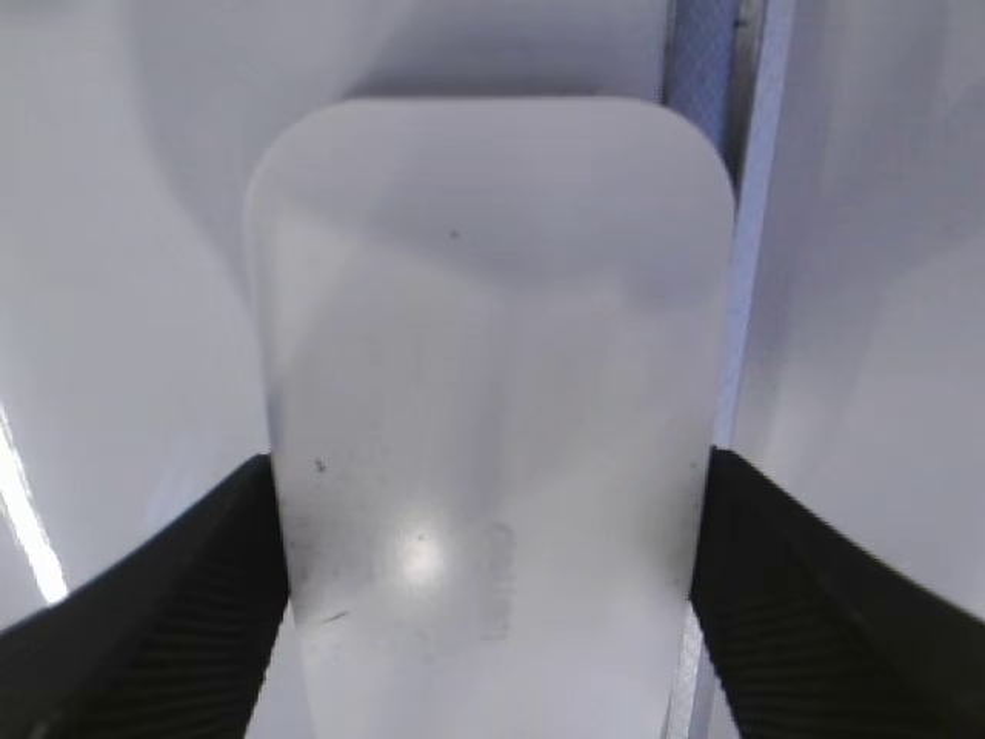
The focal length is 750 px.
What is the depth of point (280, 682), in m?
0.18
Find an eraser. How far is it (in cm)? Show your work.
Position in the image: (493, 276)
Edges: (270, 417), (713, 417)
Size in the image = 713 - 270 = 443 px
Physical size ≈ 6.0 cm
Distance = focal length * physical size / size in the image = 750 * 6.0 / 443 = 10.2 cm
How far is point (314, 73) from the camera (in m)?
0.12
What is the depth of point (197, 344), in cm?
13.7
